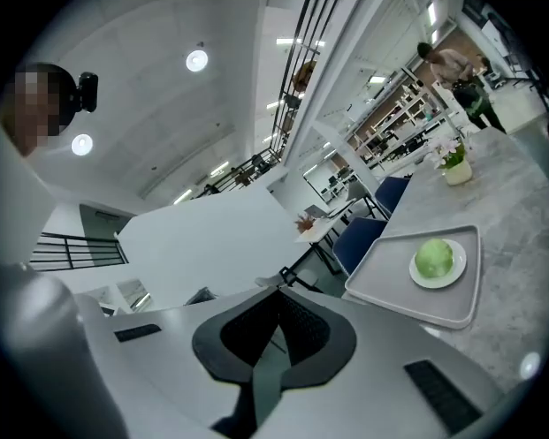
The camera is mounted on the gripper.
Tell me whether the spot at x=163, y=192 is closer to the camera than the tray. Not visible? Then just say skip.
No.
